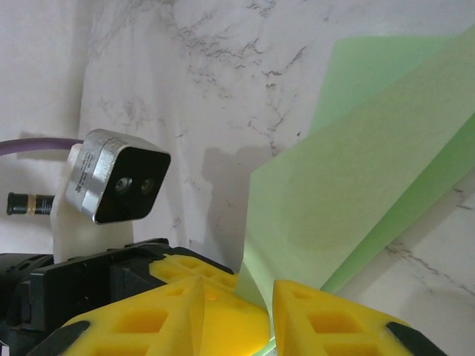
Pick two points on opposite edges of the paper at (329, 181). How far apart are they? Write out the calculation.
Physical size ~ 12.7 cm
Opposite edges: (238, 285), (457, 37)
Size in the image = sqrt((457 - 238)**2 + (285 - 37)**2) = 331 px
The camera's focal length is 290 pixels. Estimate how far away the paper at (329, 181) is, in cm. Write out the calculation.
Depth = focal length * physical size / size in the image = 290 * 12.7 / 331 = 11.1 cm
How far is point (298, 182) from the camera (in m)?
0.126
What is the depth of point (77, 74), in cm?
63.2
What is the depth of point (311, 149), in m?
0.123
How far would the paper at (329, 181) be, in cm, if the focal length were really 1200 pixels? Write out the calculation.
Depth = focal length * physical size / size in the image = 1200 * 12.7 / 331 = 46.0 cm
